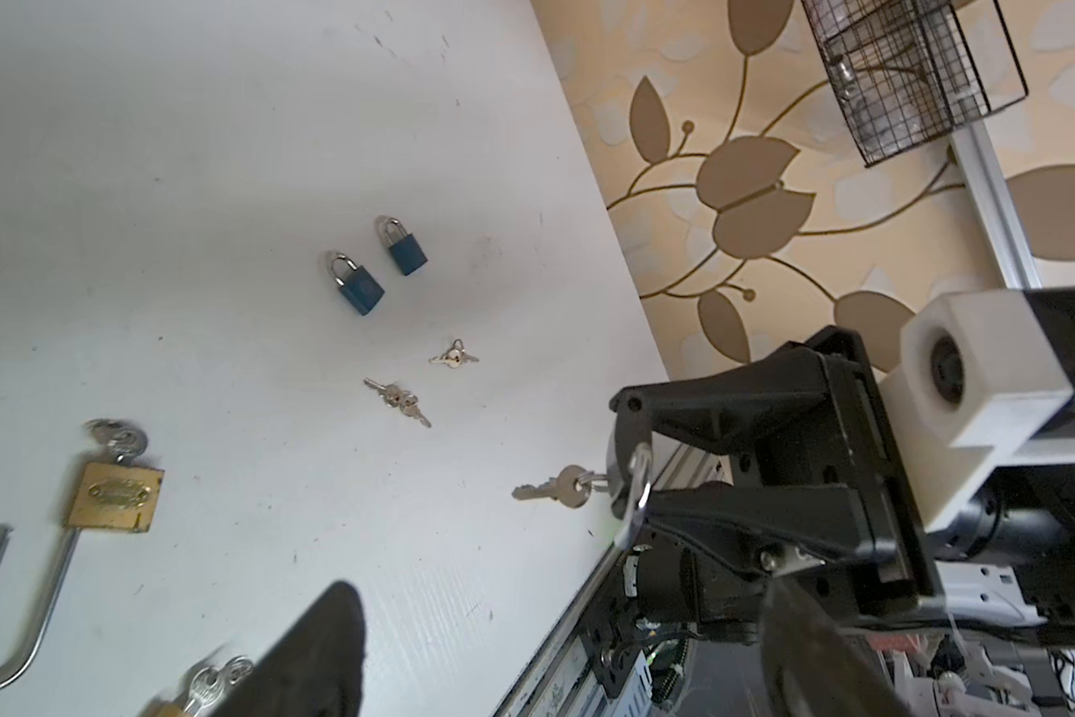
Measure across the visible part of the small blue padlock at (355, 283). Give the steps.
Physical size ≈ 4.4 cm
Edges: (330, 256), (375, 305)
Size in pixels = sqrt((375 - 330)^2 + (305 - 256)^2) = 67 px
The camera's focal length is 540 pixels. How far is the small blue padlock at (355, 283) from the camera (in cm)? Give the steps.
Depth = focal length * physical size / size in pixels = 540 * 4.4 / 67 = 35.5 cm
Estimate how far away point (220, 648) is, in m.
0.26
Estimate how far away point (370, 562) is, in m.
0.33
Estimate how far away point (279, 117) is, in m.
0.37
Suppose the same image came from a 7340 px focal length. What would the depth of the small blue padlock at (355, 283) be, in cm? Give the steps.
Depth = focal length * physical size / size in pixels = 7340 * 4.4 / 67 = 482.0 cm
